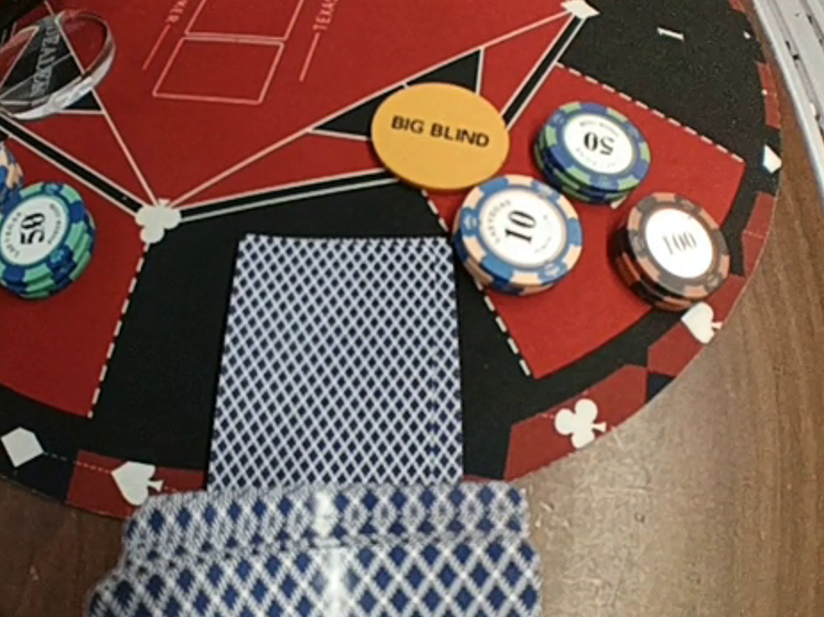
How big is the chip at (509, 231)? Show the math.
Actual span ≈ 3.9 cm
Edges: (463, 208), (575, 264)
Span in pixels = √((575 − 463)² + (264 − 208)²) = 125 px
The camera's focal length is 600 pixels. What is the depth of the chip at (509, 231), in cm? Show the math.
Depth = focal length × actual span / span in pixels = 600 × 3.9 / 125 = 18.7 cm
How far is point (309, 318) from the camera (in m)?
0.179
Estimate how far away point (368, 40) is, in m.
0.221
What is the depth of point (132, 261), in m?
0.191
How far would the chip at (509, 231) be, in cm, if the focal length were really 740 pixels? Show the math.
Depth = focal length × actual span / span in pixels = 740 × 3.9 / 125 = 23.1 cm
